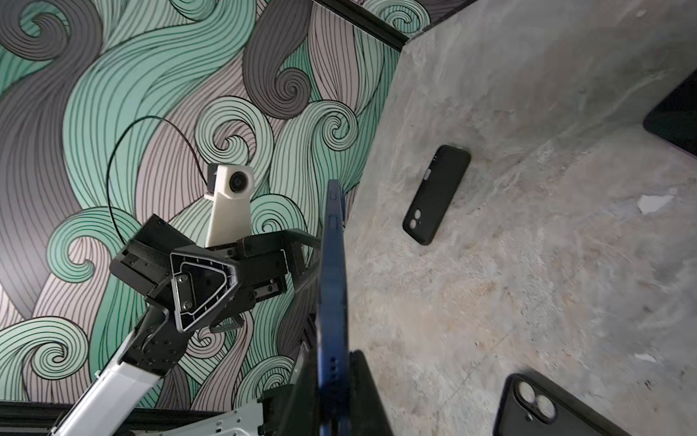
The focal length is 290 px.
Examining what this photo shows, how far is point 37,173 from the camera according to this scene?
0.546 metres

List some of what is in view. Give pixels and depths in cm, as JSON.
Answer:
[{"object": "black phone case", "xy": [558, 421], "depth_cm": 27.3}]

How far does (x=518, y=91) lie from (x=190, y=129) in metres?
0.631

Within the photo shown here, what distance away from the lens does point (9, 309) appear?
1.877ft

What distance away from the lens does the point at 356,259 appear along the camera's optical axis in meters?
0.665

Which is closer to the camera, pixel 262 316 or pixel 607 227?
pixel 607 227

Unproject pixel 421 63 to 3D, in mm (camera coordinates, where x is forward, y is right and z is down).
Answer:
(636, 158, -319)

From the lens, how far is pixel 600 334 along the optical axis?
262 mm

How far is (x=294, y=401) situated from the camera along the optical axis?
0.073 m

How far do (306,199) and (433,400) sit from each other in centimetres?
50.9

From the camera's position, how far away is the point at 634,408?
23.6cm

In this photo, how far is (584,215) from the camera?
0.959ft

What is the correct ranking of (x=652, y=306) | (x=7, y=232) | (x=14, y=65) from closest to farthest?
(x=652, y=306) < (x=14, y=65) < (x=7, y=232)

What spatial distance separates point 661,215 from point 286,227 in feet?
2.167

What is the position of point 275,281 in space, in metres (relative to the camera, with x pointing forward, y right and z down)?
(0.338, -0.084, 0.067)

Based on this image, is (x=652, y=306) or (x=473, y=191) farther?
(x=473, y=191)

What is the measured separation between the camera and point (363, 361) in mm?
90

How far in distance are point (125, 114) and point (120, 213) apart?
0.199m
